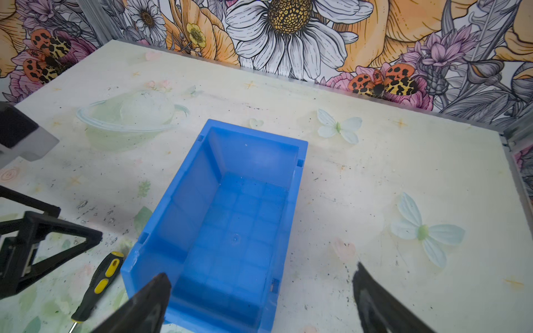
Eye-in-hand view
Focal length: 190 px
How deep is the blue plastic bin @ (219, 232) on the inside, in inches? 4.4
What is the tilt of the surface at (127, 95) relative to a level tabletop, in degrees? 0
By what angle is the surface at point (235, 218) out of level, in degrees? 2
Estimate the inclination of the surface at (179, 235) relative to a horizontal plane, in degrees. 89
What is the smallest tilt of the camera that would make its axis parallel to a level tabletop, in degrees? 56
